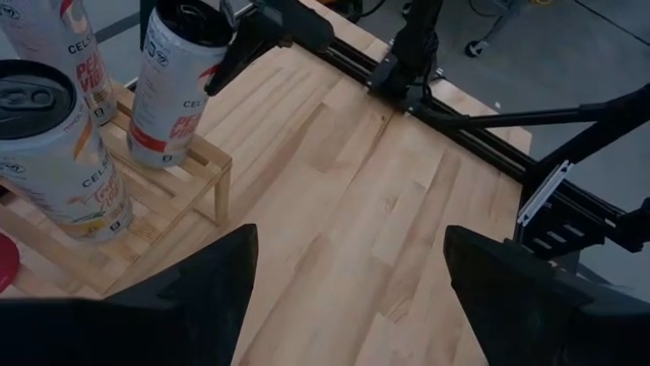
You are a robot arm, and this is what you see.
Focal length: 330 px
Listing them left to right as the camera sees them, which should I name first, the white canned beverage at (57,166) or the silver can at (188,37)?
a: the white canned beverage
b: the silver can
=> a: the white canned beverage
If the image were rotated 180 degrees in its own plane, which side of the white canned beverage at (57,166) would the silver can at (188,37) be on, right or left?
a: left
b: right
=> a: left
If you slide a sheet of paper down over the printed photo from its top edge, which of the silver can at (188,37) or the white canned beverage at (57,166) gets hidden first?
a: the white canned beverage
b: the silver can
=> b: the silver can
